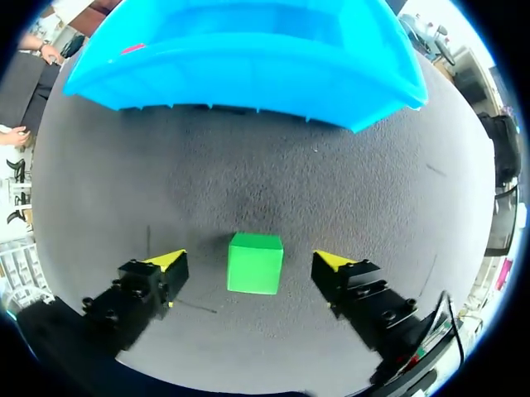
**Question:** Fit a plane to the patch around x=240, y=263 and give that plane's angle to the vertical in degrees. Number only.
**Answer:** 86

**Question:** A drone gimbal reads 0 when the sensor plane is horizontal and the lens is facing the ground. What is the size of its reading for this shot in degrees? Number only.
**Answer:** 4

